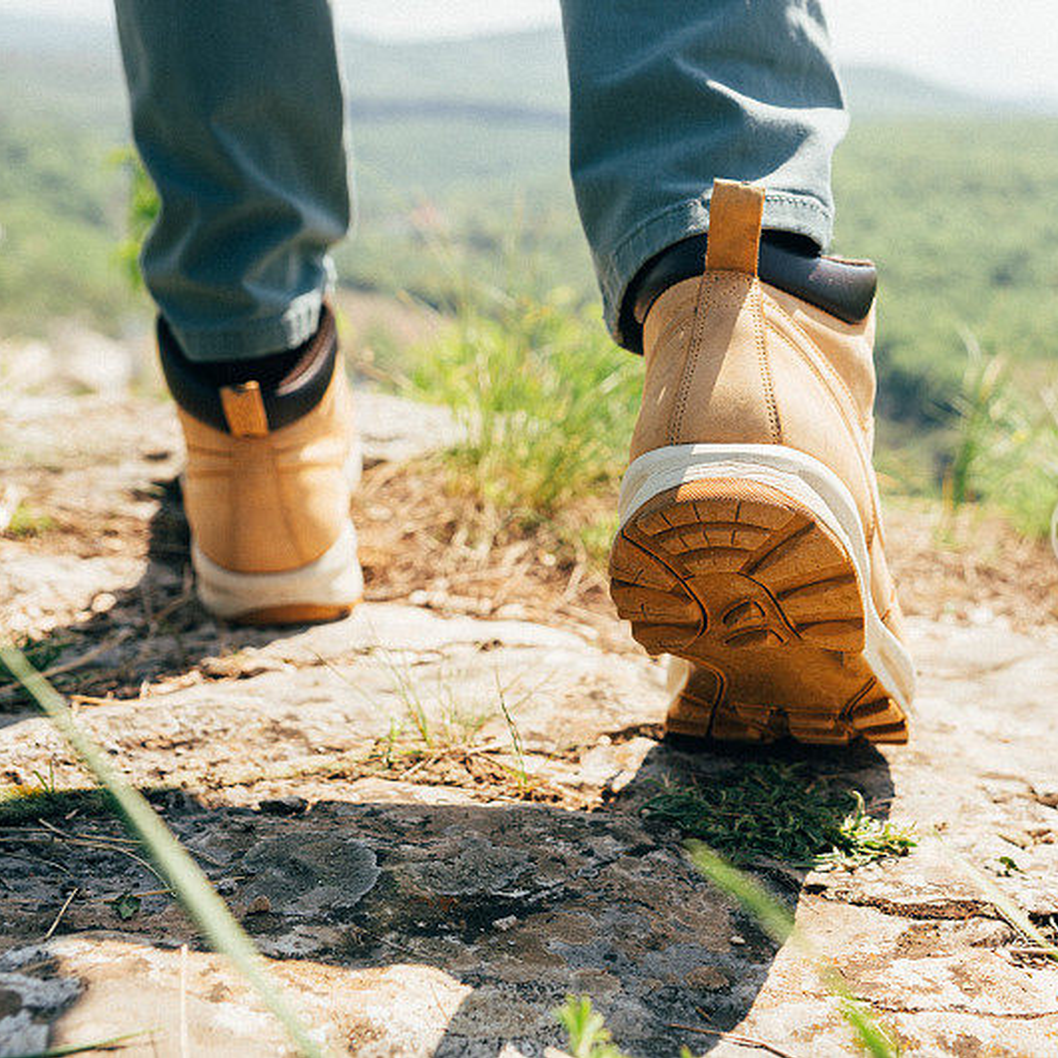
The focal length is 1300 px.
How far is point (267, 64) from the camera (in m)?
0.690
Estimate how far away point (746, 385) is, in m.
0.541
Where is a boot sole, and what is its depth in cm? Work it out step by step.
Pixel: (758, 598)
Edge pixels: (654, 451), (873, 742)
Size in the image = √((873 - 654)² + (742 - 451)²) = 364 px
Real size ≈ 14.8 cm
Distance = focal length · real size / size in the image = 1300 · 14.8 / 364 = 52.9 cm
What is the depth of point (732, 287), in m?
0.559
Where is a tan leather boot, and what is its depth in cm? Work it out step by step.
Pixel: (758, 509)
Edge pixels: (718, 182), (790, 736)
Size in the image = √((790 - 718)² + (736 - 182)²) = 559 px
Real size ≈ 23.3 cm
Distance = focal length · real size / size in the image = 1300 · 23.3 / 559 = 54.2 cm
